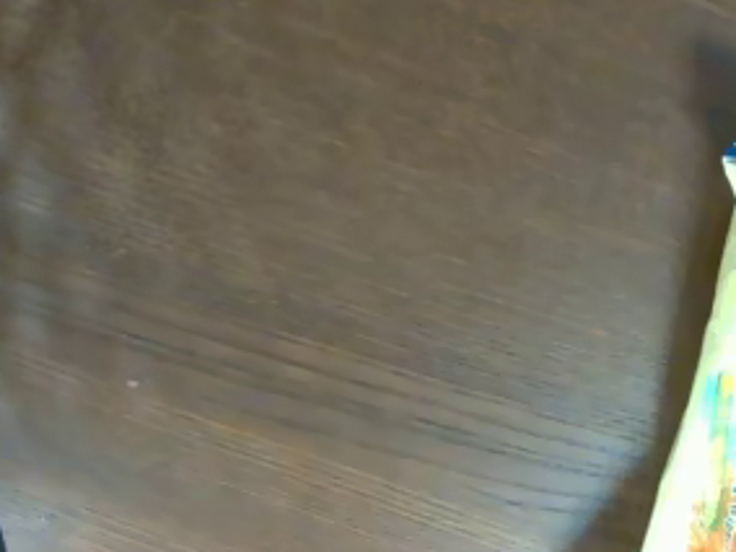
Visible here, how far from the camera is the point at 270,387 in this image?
0.926 ft

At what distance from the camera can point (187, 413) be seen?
0.29 metres

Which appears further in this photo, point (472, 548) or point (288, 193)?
point (472, 548)

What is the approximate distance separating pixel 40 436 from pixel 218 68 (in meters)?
0.14

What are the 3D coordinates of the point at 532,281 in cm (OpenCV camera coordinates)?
(5.2, 0.1, 26.2)

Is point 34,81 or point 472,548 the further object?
point 472,548

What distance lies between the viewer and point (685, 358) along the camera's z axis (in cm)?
26.3

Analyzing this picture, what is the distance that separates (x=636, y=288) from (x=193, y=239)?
140 millimetres

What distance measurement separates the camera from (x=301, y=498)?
0.960ft

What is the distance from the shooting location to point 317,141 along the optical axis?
0.26 meters

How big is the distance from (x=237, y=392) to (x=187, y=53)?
110mm

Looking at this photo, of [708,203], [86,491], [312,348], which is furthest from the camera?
[86,491]

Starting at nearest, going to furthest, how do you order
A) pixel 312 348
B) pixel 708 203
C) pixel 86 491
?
pixel 708 203 < pixel 312 348 < pixel 86 491

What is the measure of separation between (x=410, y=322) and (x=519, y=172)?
0.06 metres

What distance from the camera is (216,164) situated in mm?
264

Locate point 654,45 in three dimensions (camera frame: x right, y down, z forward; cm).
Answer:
(8.4, -6.8, 23.8)

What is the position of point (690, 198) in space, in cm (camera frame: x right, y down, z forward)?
(9.8, -2.4, 24.9)

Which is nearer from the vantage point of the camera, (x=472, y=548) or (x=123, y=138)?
(x=123, y=138)

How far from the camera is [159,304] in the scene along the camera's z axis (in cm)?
27.9

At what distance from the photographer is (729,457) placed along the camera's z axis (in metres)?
0.24

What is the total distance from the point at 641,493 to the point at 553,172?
0.11 m

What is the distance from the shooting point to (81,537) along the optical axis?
0.31 meters

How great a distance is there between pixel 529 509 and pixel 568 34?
6.09 inches
